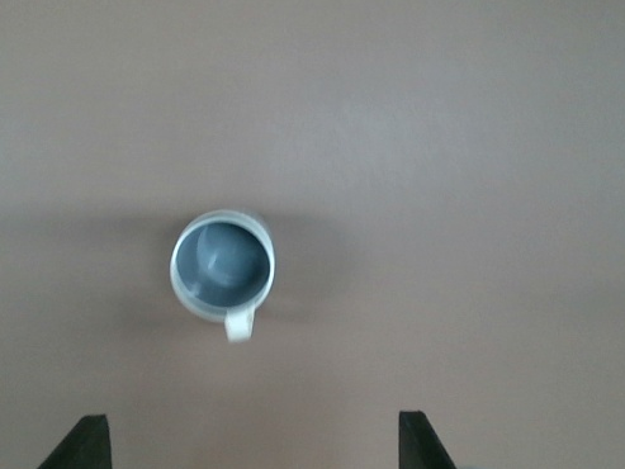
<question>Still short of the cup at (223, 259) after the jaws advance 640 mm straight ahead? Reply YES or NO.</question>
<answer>NO</answer>
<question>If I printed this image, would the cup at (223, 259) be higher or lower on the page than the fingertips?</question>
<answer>In the image, the cup at (223, 259) appears higher than the fingertips.</answer>
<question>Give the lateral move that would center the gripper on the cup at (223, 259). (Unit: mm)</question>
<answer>About 47 mm left.</answer>
